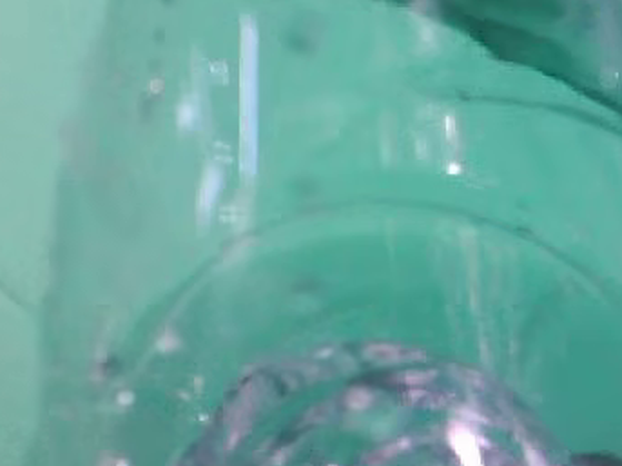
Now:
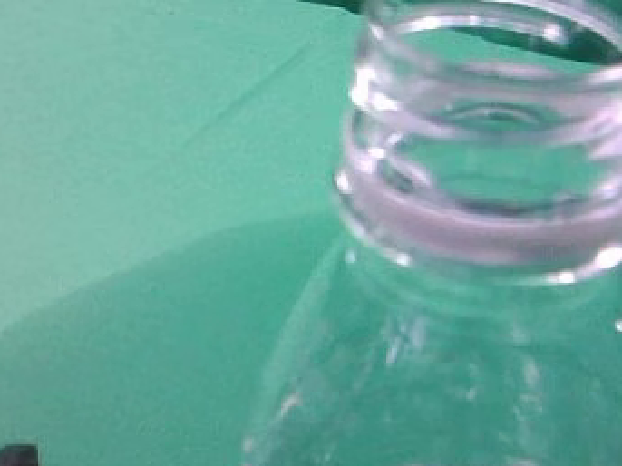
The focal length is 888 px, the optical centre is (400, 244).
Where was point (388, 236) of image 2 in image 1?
moved
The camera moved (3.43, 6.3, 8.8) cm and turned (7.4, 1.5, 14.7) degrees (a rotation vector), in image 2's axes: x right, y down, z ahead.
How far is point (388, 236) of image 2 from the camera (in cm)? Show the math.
Same point in image 1: it moved, so can't triangulate
Depth by eye: about 35.8 cm
